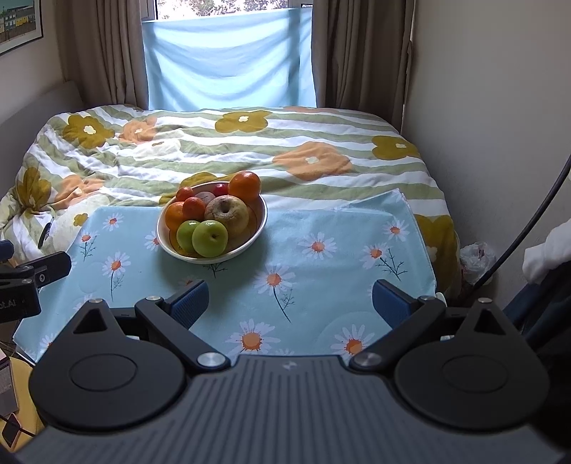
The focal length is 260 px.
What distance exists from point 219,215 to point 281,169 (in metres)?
0.553

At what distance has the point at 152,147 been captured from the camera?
3.566 ft

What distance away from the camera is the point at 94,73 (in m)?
1.192

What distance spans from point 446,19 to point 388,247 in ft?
3.673

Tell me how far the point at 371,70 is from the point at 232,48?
851 mm

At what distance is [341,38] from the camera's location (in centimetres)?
121.6

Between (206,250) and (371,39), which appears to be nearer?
(206,250)

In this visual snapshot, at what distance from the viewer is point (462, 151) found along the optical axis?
884 millimetres

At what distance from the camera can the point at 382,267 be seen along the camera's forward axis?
41.1 cm

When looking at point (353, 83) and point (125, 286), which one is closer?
point (125, 286)

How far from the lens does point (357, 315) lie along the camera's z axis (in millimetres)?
349

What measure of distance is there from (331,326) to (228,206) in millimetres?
243

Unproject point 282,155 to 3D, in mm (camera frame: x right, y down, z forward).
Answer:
(-20, -249, 1014)

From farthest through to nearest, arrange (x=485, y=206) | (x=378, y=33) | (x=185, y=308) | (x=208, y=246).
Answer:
1. (x=378, y=33)
2. (x=485, y=206)
3. (x=208, y=246)
4. (x=185, y=308)

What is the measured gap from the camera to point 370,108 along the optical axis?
1.470m

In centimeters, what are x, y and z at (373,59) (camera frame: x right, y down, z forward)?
(48.9, -91.8, 126.9)

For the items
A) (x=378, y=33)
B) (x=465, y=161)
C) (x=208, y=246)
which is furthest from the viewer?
(x=378, y=33)

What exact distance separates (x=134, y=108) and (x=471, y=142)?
1861mm

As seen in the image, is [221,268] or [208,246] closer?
[208,246]

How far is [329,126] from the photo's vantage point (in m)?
1.199

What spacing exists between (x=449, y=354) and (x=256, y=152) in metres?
1.036

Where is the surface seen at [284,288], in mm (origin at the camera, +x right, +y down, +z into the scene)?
(-5, 102, 385)

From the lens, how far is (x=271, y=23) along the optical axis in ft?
4.188
